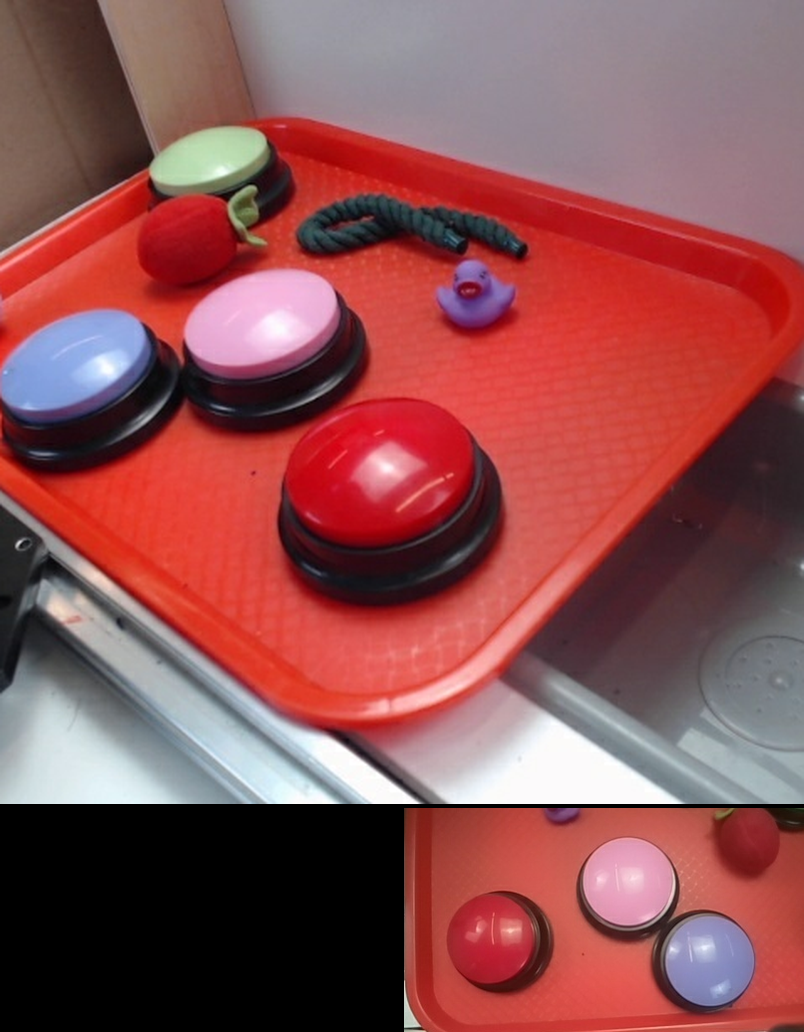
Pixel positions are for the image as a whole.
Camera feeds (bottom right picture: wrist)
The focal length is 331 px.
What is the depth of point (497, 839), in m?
0.291
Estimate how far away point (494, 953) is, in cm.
25.3
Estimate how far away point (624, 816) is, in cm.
29.5
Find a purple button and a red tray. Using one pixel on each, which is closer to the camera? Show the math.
Purple button: pixel (707, 959), depth ≈ 26.0 cm
Red tray: pixel (484, 848), depth ≈ 29.0 cm
Depths: 26.0 < 29.0
Closer to the camera: purple button
